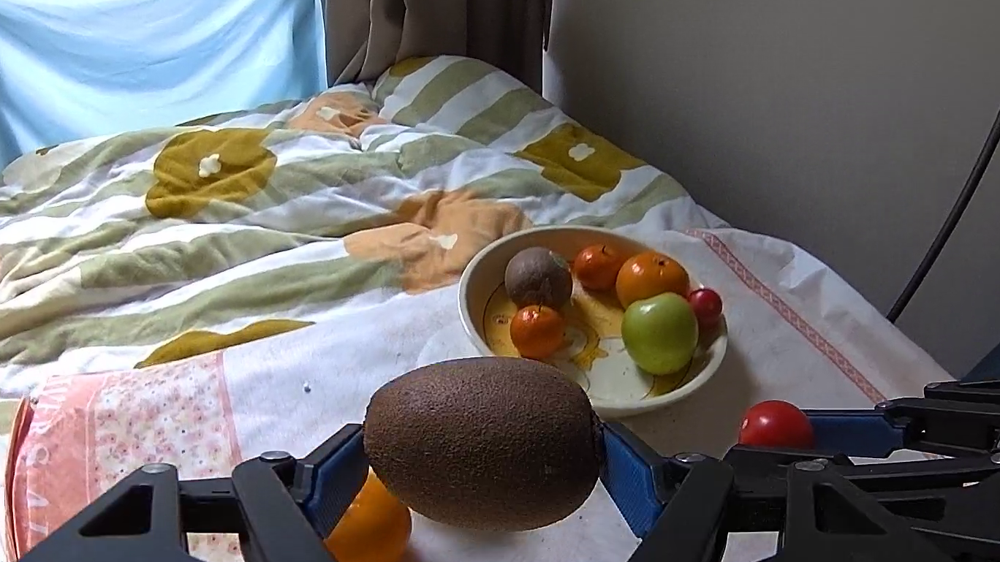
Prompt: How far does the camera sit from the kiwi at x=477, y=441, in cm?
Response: roughly 12.4 centimeters

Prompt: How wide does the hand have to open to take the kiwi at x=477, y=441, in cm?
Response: roughly 5.9 centimeters

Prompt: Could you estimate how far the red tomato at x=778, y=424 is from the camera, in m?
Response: roughly 0.182 meters

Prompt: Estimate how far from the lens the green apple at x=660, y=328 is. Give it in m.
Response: roughly 0.347 meters

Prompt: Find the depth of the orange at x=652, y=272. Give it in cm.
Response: roughly 39.2 centimeters

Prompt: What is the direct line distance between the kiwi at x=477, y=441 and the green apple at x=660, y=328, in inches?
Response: roughly 10.0 inches

